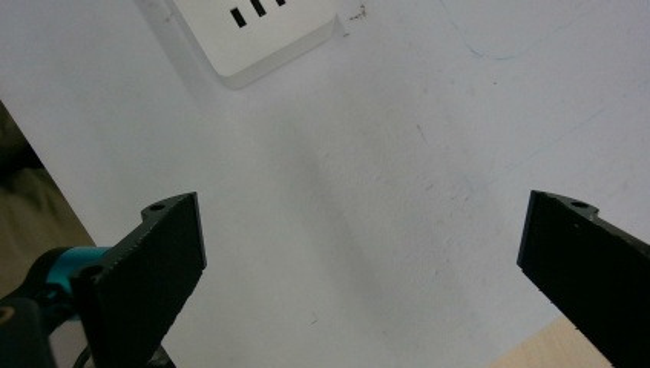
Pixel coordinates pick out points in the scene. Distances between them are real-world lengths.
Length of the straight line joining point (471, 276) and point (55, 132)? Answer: 31.2 cm
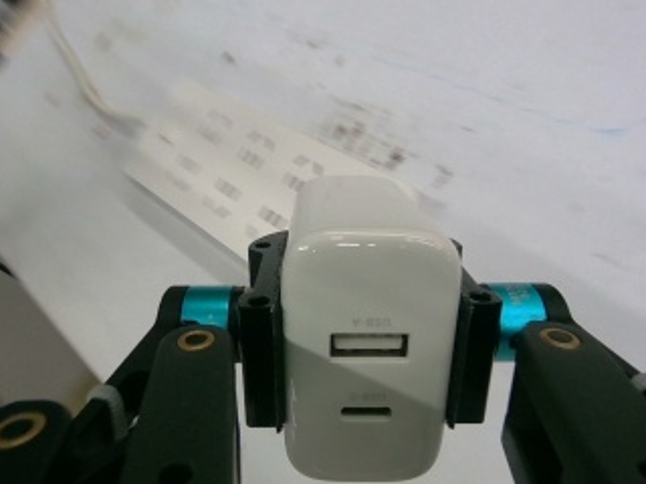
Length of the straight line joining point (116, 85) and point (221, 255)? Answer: 22.2 cm
